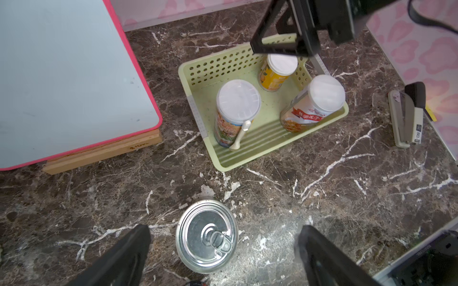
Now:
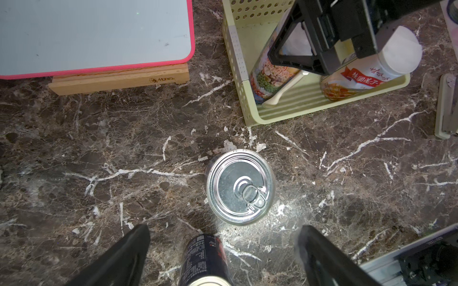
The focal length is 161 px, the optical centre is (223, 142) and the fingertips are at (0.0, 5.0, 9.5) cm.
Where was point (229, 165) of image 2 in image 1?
[195, 216]
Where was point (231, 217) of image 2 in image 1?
[201, 265]
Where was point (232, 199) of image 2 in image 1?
[200, 247]
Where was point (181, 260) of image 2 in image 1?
out of view
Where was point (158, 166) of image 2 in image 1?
[142, 221]
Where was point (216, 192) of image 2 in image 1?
[185, 243]
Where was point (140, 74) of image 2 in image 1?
[119, 146]
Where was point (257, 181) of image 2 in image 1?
[222, 226]
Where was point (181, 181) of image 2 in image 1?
[164, 231]
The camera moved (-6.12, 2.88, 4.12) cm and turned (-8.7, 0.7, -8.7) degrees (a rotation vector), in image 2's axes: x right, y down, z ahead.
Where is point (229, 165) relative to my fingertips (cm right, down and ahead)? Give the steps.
Same point in image 1: (195, 216)
Lens distortion: small
With the camera's turn undone = (195, 216) rotated by (8.7, -0.7, 8.7) degrees = (186, 183)
Disparity in x = 186 - 229 = -43 px
Pixels from centre = 186 - 223 = -37 px
Depth = (focal length · move right - pixels from centre · move ahead) / disparity = (161 · (-6.12) - (-37) · 4.12) / (-43) = (-985.32 - (-152.44)) / (-43) = -832.88 / (-43) = 19.4 cm
Right of the camera ≈ 0.7 cm
Down from the camera ≈ 2.6 cm
Offset = (right, down, depth) - fingertips = (0.7, 2.6, 19.4) - (0.0, 5.0, 9.5) = (0.7, -2.4, 9.9) cm
Between the fingers? no
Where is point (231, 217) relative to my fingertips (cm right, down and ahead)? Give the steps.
Same point in image 1: (201, 265)
Lens distortion: small
With the camera's turn undone = (201, 265) rotated by (8.7, -0.7, 8.7) degrees = (186, 226)
Disparity in x = 186 - 231 = -45 px
Pixels from centre = 186 - 223 = -37 px
Depth = (focal length · move right - pixels from centre · move ahead) / disparity = (161 · (-6.12) - (-37) · 4.12) / (-45) = (-985.32 - (-152.44)) / (-45) = -832.88 / (-45) = 18.5 cm
Right of the camera ≈ 0.9 cm
Down from the camera ≈ 8.1 cm
Offset = (right, down, depth) - fingertips = (0.9, 8.1, 18.5) - (0.0, 5.0, 9.5) = (0.9, 3.1, 9.0) cm
Between the fingers? no
